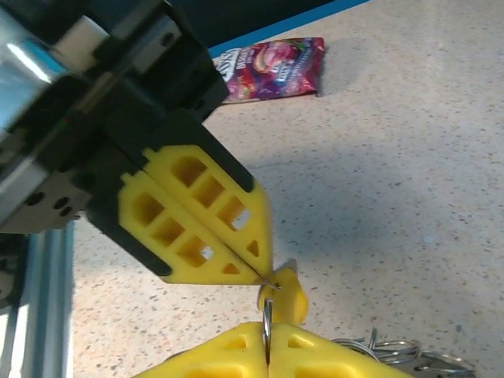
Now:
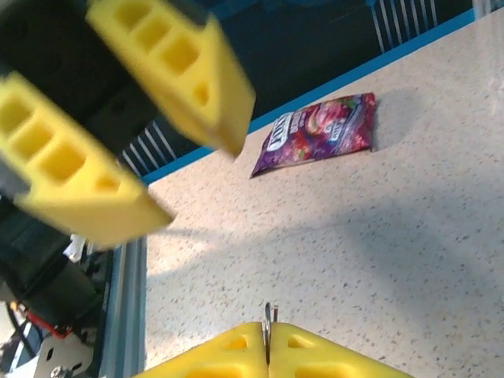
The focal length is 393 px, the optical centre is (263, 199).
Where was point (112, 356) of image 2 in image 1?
[36, 284]
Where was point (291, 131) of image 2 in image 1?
[238, 67]
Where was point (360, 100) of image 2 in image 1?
[310, 44]
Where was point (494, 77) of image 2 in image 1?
[437, 37]
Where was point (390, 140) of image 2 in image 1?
[335, 87]
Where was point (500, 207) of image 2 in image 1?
[430, 158]
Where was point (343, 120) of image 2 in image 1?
[292, 61]
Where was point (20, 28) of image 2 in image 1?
moved
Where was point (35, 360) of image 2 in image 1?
out of view
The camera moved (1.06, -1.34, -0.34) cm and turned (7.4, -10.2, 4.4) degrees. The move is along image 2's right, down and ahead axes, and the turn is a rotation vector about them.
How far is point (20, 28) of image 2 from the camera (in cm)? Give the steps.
Match in image 1: it moved, so can't triangulate
Depth by eye: about 12.9 cm
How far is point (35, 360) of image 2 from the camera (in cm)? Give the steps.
Match in image 1: out of view, so can't triangulate
Depth by eye: about 41.2 cm
